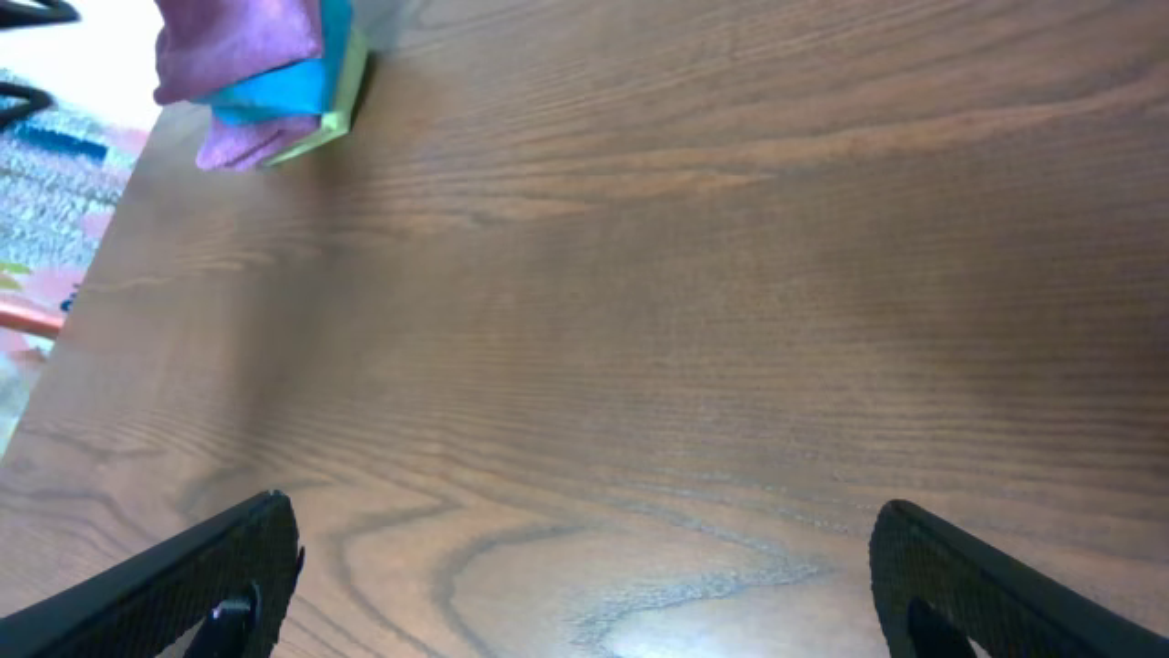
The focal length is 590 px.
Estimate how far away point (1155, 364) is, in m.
0.20
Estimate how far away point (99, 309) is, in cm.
74.6
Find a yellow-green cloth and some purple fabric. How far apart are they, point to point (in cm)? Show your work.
Yellow-green cloth: pixel (335, 119), depth ≈ 53.9 cm
Purple fabric: pixel (229, 39), depth ≈ 49.5 cm
Offset in the image plane ≈ 9.0 cm
Depth offset = 53.9 - 49.5 = 4.4 cm
Distance = √(offset in the image plane² + depth offset²) = √(9.0² + 4.4²) = 10.0 cm
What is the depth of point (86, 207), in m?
1.02
